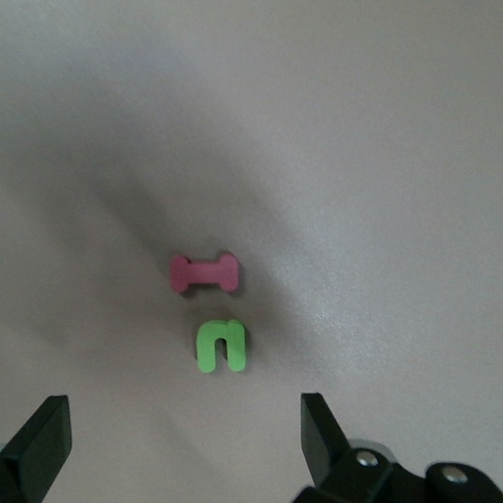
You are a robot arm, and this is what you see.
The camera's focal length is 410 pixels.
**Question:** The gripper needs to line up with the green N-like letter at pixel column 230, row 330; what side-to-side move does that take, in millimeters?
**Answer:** right 19 mm

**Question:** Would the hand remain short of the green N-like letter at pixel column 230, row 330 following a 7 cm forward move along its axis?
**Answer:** no

